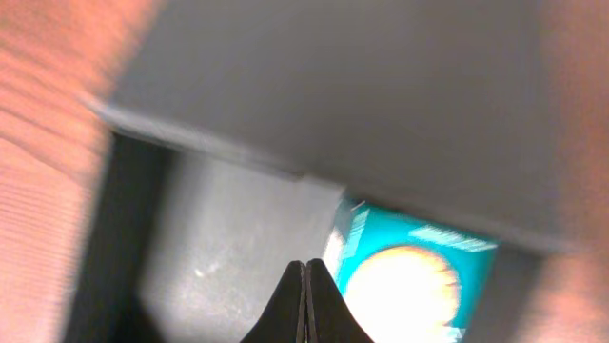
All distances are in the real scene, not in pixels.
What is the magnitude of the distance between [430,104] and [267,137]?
7.6 cm

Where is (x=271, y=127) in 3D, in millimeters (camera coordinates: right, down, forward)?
(-11, -16, 118)

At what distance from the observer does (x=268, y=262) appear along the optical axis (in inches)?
8.01

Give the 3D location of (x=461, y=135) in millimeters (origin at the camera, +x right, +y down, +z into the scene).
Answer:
(70, -15, 135)

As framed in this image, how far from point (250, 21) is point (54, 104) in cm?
13.8

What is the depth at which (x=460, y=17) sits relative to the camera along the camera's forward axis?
0.194m

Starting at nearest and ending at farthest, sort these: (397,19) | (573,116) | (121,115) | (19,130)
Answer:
1. (121,115)
2. (397,19)
3. (19,130)
4. (573,116)

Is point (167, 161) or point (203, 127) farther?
point (167, 161)

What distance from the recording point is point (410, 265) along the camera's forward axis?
0.160 m

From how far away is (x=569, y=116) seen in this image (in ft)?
0.684

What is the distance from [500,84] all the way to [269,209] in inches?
6.00

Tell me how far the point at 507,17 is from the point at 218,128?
20.2 centimetres

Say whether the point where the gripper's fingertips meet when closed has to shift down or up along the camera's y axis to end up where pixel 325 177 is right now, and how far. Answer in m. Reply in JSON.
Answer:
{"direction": "up", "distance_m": 0.032}

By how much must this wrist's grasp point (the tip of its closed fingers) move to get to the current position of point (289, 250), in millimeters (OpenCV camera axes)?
(-8, 18, 109)

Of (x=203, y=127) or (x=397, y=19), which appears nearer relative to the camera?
(x=203, y=127)

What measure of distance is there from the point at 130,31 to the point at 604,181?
1.079 ft

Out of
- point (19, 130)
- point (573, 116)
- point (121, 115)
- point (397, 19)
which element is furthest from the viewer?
point (573, 116)

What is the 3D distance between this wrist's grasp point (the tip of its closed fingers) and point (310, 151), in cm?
4.9

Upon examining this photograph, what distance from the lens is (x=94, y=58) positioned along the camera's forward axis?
0.595 ft

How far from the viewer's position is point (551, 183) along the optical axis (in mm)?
134

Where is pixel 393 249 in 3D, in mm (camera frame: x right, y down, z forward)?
(47, 41, 159)

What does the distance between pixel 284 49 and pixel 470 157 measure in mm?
92

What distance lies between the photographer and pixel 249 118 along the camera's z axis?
117 millimetres

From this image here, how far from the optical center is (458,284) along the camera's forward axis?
6.42 inches

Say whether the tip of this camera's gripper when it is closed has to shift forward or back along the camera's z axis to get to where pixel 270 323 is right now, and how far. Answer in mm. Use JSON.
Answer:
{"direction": "back", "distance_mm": 36}

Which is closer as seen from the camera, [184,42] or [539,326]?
[184,42]

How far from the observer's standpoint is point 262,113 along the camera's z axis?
11.9 centimetres
